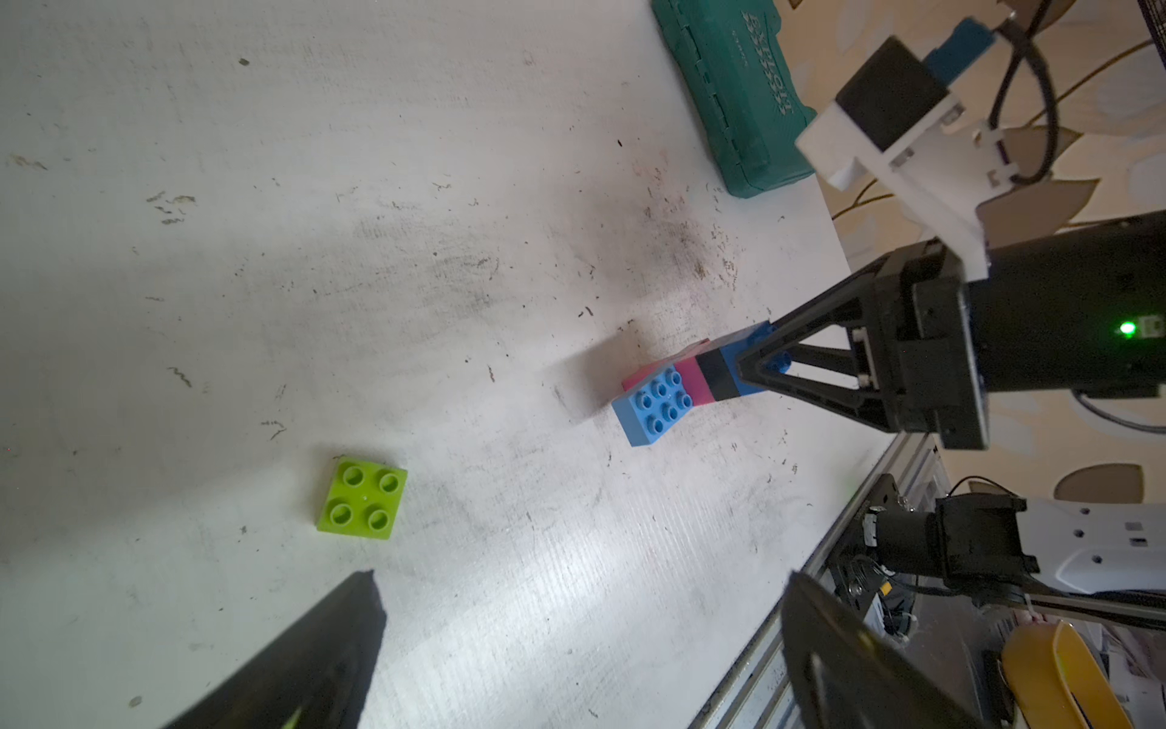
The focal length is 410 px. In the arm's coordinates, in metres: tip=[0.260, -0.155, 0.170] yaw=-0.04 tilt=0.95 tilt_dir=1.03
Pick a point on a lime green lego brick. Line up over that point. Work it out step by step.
Lime green lego brick: at (366, 489)
Going straight down, the gripper lands at: (418, 548)
Error right in the image: about -0.032 m
Error up in the image: about 0.027 m
Image right, in the arm's axes = (cos(yaw), sin(yaw)) = (cos(-0.04), sin(-0.04)) = (0.999, -0.040)
Image up, in the arm's axes = (-sin(yaw), cos(yaw)) = (0.040, 0.999)
Move = error right * image right + error up * image up = -0.032 * (0.999, -0.040) + 0.027 * (0.040, 0.999) = (-0.031, 0.028) m
Goal = tip + move = (0.260, -0.155) + (-0.031, 0.028) = (0.229, -0.127) m
Distance to move = sqrt((-0.031)^2 + 0.028^2) = 0.042 m
Lined up already (within 0.02 m)? 0.042 >= 0.02, so no
